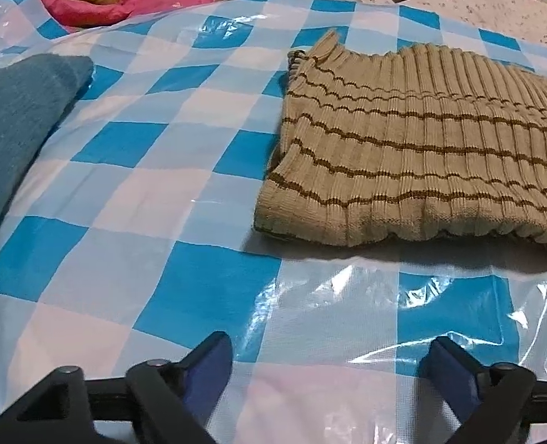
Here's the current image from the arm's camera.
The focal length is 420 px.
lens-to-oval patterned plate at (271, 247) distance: Not in this picture.
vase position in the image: Not in the image.
